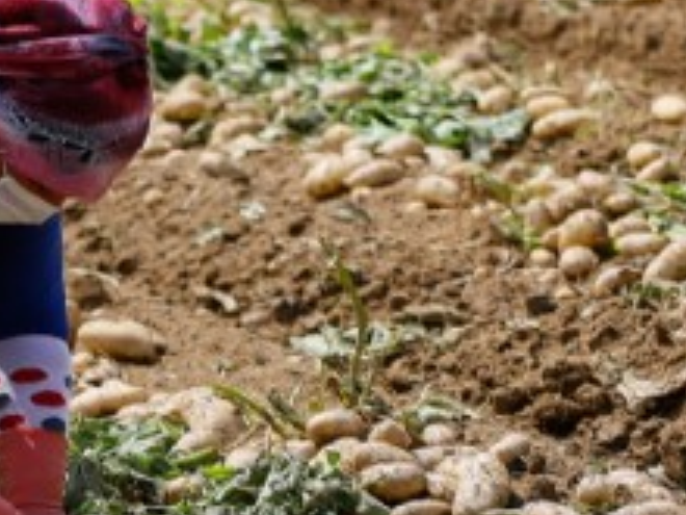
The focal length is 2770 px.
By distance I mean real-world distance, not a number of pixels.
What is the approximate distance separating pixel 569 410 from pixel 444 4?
6.83 ft

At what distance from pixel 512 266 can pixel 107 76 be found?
169cm

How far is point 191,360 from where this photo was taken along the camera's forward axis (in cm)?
449

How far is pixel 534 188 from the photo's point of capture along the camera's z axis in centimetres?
495

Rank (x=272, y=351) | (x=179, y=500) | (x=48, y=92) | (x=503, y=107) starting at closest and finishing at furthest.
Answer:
1. (x=48, y=92)
2. (x=179, y=500)
3. (x=272, y=351)
4. (x=503, y=107)

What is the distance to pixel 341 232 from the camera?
4.92 m

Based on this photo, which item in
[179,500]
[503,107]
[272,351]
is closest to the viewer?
[179,500]

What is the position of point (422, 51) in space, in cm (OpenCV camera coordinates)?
(17, -44, 593)

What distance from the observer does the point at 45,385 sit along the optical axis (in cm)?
346

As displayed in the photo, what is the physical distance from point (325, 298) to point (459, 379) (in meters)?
0.43

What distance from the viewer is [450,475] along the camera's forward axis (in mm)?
3803

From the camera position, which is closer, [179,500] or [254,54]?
[179,500]

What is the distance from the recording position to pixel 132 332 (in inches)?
177

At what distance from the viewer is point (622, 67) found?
5.73 metres

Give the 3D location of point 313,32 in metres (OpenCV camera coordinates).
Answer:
(-0.06, -0.49, 6.03)

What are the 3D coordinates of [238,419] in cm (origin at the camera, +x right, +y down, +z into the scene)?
(-15, 24, 406)

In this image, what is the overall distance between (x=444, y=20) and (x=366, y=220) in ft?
4.00

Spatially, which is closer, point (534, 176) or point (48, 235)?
point (48, 235)

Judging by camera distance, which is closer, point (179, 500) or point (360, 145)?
point (179, 500)

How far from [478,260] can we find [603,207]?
0.85 ft

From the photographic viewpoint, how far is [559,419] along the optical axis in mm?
4209

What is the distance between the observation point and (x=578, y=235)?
4711mm

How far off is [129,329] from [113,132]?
4.37ft
